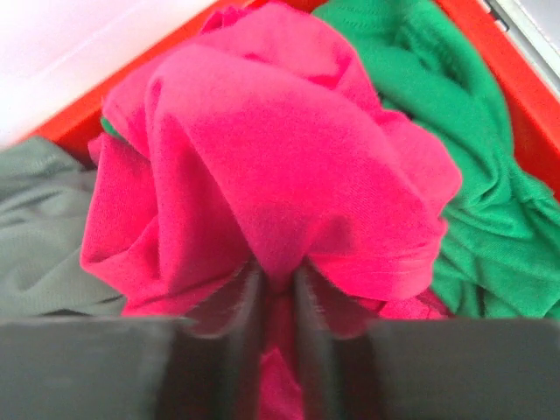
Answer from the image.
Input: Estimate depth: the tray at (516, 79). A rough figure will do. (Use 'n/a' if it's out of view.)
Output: around 15 cm
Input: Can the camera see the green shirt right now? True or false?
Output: true
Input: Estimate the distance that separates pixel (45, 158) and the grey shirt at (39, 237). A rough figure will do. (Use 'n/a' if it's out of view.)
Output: around 5 cm
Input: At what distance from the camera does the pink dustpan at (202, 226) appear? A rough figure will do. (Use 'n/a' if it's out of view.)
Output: n/a
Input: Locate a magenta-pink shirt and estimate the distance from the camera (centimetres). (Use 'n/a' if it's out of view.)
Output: (289, 140), 11 cm
